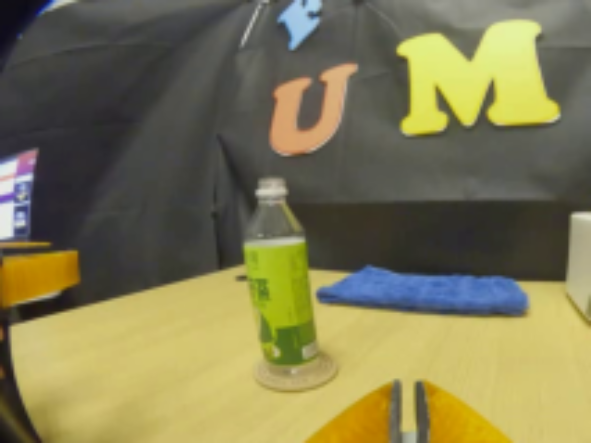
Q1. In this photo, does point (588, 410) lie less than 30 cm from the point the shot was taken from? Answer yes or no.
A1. Yes

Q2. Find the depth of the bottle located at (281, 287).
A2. Around 25.9 cm

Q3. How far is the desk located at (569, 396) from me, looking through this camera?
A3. Around 14.3 cm

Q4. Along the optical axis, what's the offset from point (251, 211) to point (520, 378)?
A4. Around -83.0 cm

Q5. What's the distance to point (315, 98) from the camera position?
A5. Around 87.1 cm

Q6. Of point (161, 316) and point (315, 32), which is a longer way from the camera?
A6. Point (315, 32)

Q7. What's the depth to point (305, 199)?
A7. Around 85.8 cm

